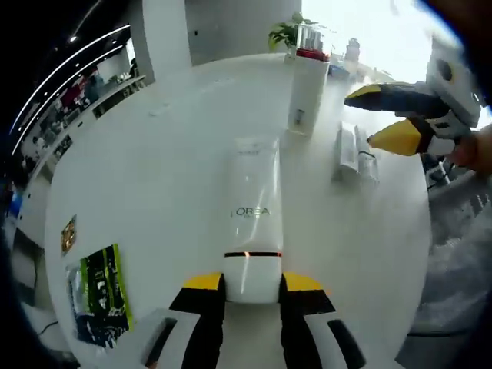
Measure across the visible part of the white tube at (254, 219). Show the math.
Physical span ≈ 3.9 cm
Endpoints: (230, 219), (281, 221)
Apparent span = √((281 - 230)² + (221 - 219)²) = 51 px
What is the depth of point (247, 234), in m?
0.111
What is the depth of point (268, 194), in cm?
12.9
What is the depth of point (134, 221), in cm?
14.7
